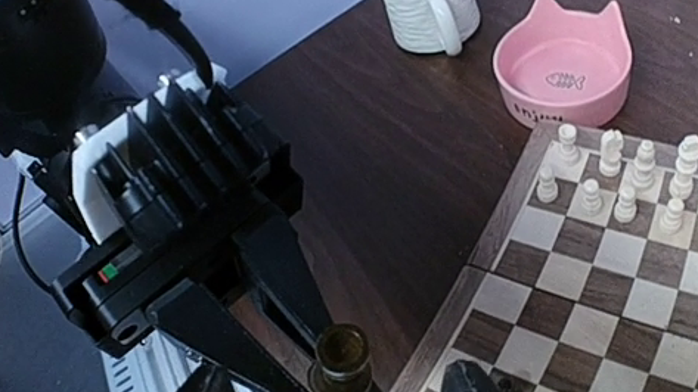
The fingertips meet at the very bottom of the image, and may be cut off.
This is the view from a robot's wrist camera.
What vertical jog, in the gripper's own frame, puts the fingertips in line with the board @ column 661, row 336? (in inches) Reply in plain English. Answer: The TCP, moving up or down in the end effector's frame to center on the board @ column 661, row 336, needs to go 4.8 inches down.
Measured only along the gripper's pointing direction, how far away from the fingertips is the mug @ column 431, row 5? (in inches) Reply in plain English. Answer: In the gripper's forward direction, the gap from the tips to the mug @ column 431, row 5 measures 16.4 inches.
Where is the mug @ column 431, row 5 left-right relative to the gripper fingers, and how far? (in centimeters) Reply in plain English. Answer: Lining my fingers up with the mug @ column 431, row 5 takes a sideways move of 9.6 centimeters to the right.
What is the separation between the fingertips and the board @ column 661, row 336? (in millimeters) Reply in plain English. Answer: The board @ column 661, row 336 is located 252 millimeters from the end effector's fingertips.
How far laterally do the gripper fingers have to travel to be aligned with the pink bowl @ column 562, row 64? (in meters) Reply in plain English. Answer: I need to move sideways to line up with the pink bowl @ column 562, row 64, and the move is 0.218 meters to the right.
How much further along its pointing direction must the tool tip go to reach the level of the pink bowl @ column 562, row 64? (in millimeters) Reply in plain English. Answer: Looking down the gripper's axis, the fingertips are behind the pink bowl @ column 562, row 64 by 360 millimeters.
